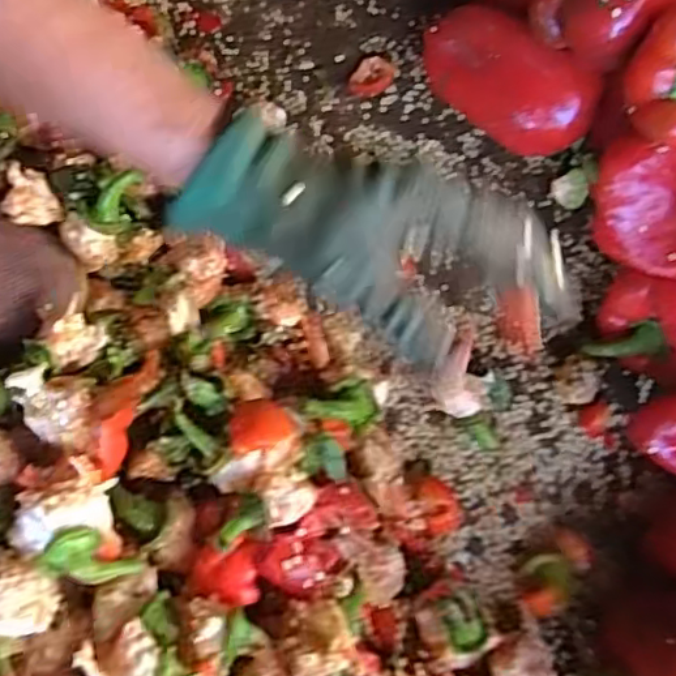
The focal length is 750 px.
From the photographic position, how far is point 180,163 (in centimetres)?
27.6

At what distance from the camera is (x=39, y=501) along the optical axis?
0.384 meters

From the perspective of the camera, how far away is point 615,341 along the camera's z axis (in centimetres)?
48.7

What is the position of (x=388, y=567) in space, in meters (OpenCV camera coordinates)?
(0.026, 0.126, 0.475)

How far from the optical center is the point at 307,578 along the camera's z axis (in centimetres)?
43.6

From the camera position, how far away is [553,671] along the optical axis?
19.57 inches

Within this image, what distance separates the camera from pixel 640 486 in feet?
1.702

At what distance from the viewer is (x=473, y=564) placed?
1.689 ft

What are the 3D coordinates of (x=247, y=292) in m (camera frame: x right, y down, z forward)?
(-0.059, -0.031, 0.479)

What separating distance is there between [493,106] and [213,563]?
32.5cm

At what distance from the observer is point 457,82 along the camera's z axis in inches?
19.45

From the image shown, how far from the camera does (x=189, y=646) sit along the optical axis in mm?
403

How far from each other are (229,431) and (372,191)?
0.687ft

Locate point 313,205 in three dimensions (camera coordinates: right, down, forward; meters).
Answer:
(-0.010, -0.050, 0.273)
